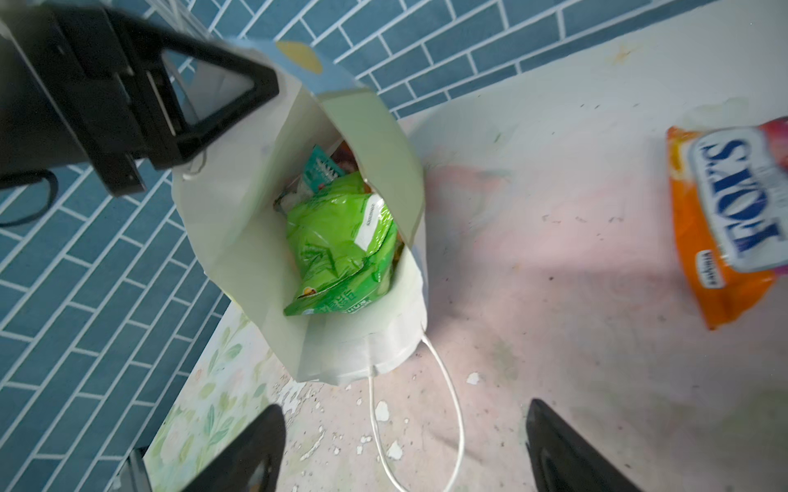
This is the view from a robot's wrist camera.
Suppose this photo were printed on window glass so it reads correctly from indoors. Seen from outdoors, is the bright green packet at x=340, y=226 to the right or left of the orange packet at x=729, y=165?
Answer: Right
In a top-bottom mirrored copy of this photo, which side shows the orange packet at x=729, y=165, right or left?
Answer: Right
